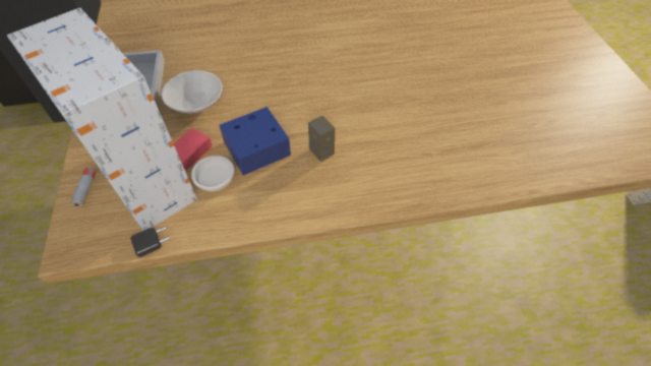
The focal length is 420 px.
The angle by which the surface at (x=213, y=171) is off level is 1 degree.
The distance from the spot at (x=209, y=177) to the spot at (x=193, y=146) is 0.061 metres.
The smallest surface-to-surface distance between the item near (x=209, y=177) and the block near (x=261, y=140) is 0.009 metres.
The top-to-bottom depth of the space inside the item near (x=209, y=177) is 0.014 metres.
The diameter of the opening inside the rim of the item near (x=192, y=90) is 0.106 metres.
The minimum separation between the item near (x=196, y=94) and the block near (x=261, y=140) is 0.065 metres.
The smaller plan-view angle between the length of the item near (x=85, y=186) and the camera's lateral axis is 89 degrees.
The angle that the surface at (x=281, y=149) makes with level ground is 90 degrees.
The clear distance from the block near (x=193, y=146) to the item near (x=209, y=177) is 0.018 metres.
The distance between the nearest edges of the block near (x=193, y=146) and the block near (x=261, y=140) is 0.020 metres.
